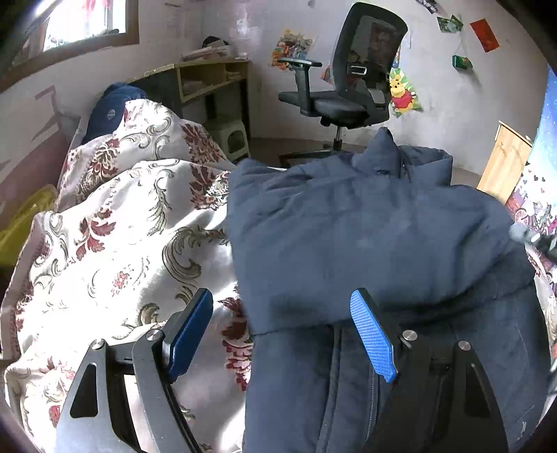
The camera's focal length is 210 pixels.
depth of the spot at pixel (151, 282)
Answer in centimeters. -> 18
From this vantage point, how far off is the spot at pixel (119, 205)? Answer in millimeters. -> 273
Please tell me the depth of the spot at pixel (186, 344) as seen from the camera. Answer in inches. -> 3
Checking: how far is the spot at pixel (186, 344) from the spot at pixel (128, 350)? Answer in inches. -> 1
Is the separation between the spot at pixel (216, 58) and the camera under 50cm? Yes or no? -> no
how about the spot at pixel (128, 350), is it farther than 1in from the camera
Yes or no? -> yes
